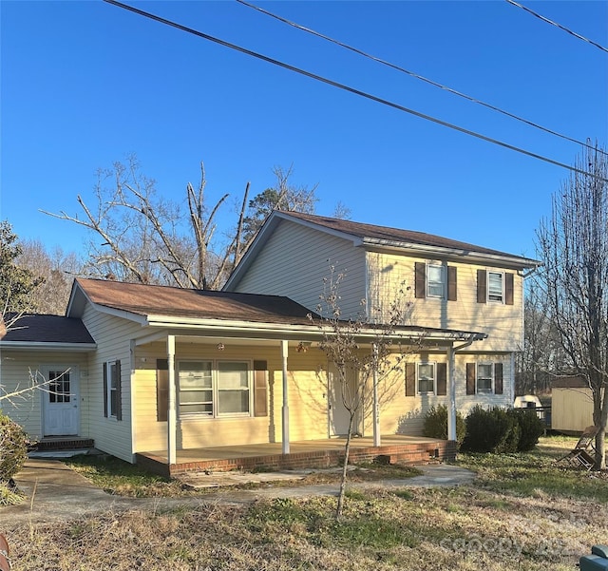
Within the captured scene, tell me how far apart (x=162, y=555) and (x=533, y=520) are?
484cm

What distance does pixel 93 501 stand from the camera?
27.6 ft

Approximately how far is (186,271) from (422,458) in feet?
65.8

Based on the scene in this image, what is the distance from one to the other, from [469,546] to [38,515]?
17.5 ft

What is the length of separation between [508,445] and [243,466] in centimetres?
761

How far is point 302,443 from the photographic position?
1375 cm

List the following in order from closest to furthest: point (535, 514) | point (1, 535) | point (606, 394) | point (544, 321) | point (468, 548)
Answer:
point (1, 535)
point (468, 548)
point (535, 514)
point (606, 394)
point (544, 321)

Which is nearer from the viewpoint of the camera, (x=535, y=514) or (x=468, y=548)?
(x=468, y=548)

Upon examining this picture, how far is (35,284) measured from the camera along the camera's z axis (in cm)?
2650

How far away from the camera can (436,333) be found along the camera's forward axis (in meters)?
13.7

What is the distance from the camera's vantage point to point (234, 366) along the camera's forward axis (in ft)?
44.4

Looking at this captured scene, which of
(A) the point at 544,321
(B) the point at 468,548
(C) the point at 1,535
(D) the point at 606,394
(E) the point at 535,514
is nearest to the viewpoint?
(C) the point at 1,535

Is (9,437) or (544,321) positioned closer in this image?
(9,437)

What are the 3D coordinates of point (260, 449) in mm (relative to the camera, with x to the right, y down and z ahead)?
(-927, 3525, 12492)

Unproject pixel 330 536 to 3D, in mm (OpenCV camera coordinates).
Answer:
(291, 2792, 6484)

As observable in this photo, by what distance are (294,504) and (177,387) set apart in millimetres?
5472

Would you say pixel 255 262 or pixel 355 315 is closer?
pixel 355 315

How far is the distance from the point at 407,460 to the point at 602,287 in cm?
560

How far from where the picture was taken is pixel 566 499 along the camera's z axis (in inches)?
361

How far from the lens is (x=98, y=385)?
1448 cm

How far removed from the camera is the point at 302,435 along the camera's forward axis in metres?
14.4

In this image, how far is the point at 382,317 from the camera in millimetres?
14820

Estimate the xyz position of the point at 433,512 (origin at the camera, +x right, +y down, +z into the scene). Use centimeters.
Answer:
(174, 304, 781)
